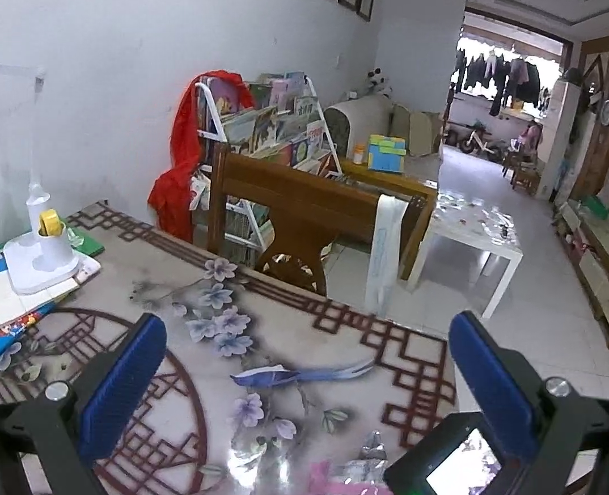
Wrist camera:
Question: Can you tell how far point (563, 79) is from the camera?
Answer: approx. 333.7 centimetres

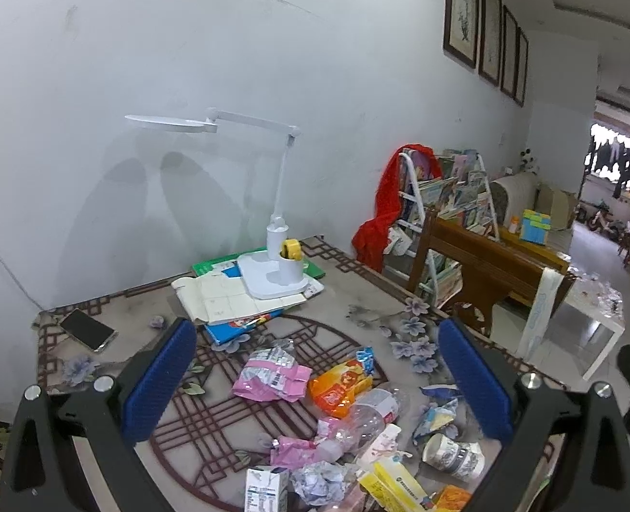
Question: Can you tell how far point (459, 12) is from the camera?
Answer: approx. 100.5 centimetres

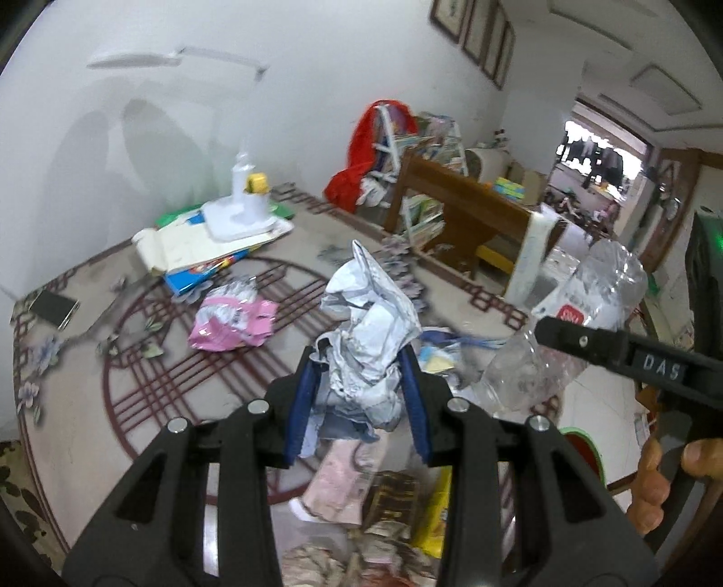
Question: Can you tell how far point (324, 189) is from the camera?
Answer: approx. 103.7 centimetres

